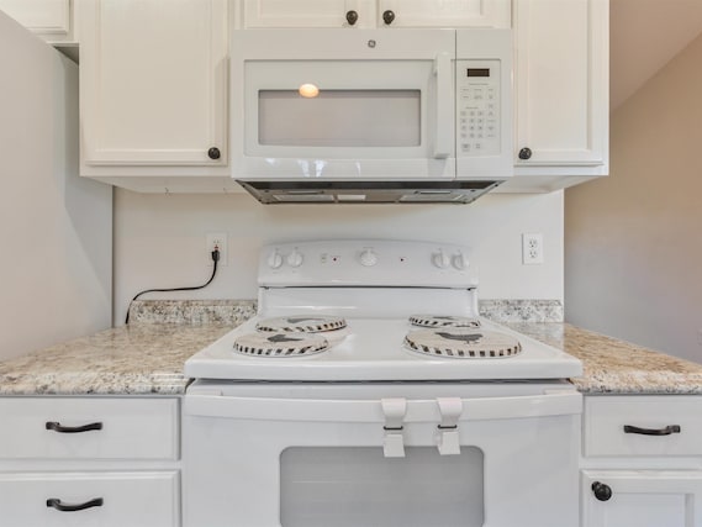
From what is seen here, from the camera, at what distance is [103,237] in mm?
1433

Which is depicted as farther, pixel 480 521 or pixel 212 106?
pixel 212 106

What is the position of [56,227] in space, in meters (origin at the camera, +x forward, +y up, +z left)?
(1.20, 0.11, 0.91)

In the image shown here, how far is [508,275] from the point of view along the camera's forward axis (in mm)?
1506

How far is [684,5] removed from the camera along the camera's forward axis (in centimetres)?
298

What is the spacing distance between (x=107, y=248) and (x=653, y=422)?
174cm

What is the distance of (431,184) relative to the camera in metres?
1.20

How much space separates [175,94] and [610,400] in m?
1.39

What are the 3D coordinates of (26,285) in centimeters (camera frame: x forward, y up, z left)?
(109, -6, 91)

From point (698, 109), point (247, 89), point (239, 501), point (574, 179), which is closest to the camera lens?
point (239, 501)

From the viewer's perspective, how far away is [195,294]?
59.1 inches

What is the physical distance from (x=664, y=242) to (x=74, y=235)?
4594 millimetres

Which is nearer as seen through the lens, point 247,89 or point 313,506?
point 313,506

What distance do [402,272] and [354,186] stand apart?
1.16 ft

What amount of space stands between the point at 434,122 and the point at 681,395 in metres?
0.86

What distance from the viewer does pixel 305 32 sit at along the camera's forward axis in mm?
1050

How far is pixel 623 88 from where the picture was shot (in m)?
4.03

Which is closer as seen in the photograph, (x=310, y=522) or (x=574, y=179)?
(x=310, y=522)

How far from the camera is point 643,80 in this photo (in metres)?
3.94

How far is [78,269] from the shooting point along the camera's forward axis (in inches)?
51.5

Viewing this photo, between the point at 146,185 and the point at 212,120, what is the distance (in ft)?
1.38

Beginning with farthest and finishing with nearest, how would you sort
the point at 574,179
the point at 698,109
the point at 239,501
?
the point at 698,109 → the point at 574,179 → the point at 239,501

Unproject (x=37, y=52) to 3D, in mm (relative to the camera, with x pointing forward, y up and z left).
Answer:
(1121, 610, 906)
